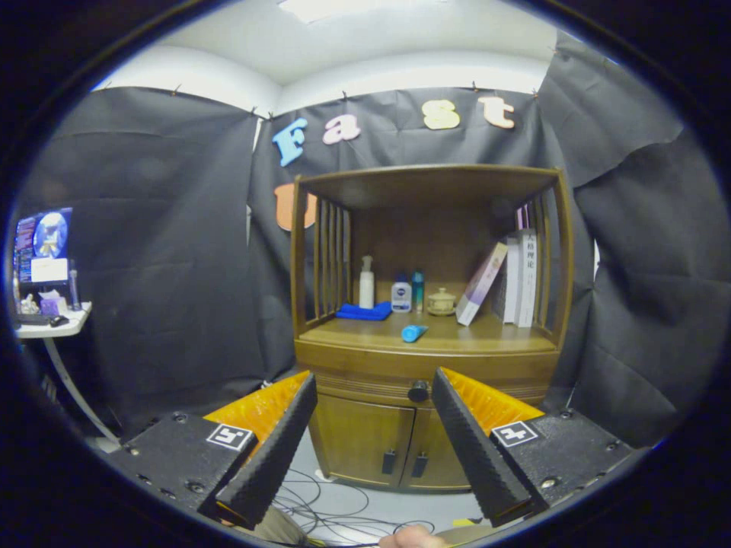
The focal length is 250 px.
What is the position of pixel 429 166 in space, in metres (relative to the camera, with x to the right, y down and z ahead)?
(0.122, -0.240, 0.419)

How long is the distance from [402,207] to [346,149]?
79.9 centimetres

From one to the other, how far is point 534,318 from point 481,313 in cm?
20.4

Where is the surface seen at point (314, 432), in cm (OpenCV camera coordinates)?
(-13.3, 45.8, 48.1)

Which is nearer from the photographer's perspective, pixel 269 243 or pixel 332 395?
pixel 332 395

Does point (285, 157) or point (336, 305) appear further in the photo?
point (285, 157)

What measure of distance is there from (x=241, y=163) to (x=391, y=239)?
3.723 feet

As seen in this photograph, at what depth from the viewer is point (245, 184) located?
123.3 cm

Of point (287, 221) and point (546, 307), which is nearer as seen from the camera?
point (546, 307)

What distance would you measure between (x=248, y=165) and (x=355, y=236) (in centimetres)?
102.9

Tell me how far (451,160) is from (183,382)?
186.5cm

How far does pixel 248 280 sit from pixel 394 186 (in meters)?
1.03

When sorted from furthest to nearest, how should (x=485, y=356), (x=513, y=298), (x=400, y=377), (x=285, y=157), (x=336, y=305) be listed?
(x=285, y=157) → (x=336, y=305) → (x=513, y=298) → (x=400, y=377) → (x=485, y=356)

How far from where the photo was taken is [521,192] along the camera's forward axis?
47.2cm

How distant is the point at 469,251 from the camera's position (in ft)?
2.31

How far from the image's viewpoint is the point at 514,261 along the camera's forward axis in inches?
20.59

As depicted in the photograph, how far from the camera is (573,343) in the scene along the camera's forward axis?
0.77 meters

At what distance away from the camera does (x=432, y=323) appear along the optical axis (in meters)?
0.60

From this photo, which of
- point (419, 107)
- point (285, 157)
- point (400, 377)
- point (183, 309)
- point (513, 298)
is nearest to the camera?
point (400, 377)

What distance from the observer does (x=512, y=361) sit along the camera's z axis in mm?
355

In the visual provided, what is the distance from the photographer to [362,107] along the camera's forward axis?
47.70 inches

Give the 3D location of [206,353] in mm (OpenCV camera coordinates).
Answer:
(-809, 454, 980)

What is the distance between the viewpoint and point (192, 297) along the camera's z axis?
94.5 cm
